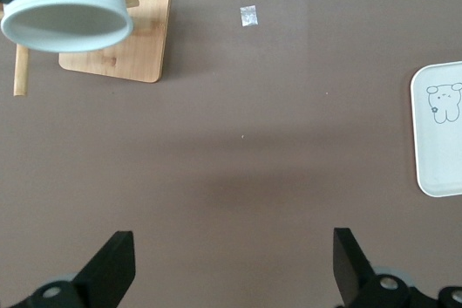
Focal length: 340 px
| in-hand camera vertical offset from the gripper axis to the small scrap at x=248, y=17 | 0.17 meters up |
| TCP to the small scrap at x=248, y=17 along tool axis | 0.38 meters |
